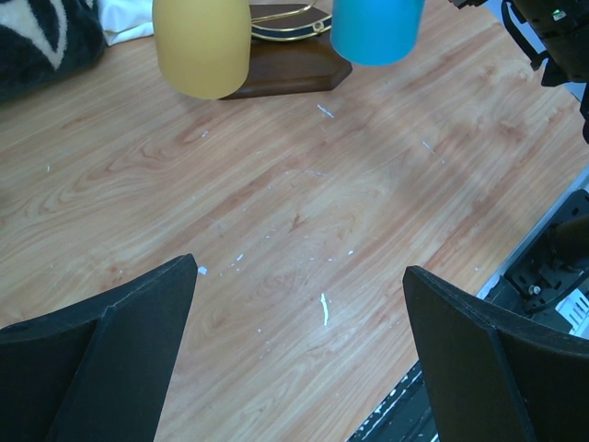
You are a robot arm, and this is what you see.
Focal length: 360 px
Pixel (516,194) or pixel (299,280), which one's closer? Reply in plain English.

Pixel (299,280) is closer.

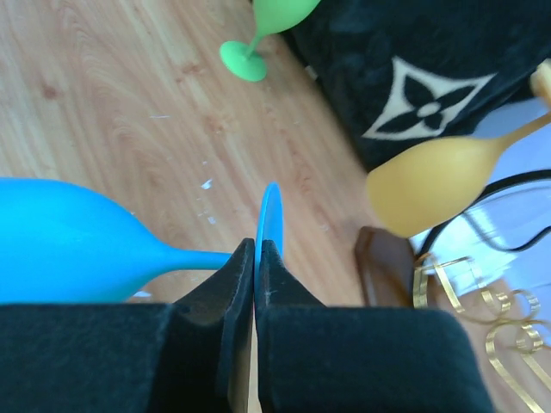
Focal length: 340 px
Pixel (102,237) or pixel (248,191), which one's closer? Reply in plain English.

Pixel (102,237) is closer.

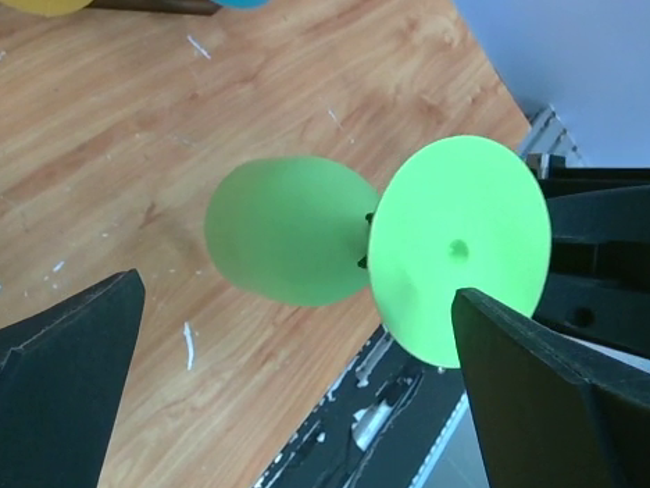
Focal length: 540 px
Pixel (18,346) or pixel (615,316), which one's closer? Reply in plain English.

Pixel (18,346) is closer.

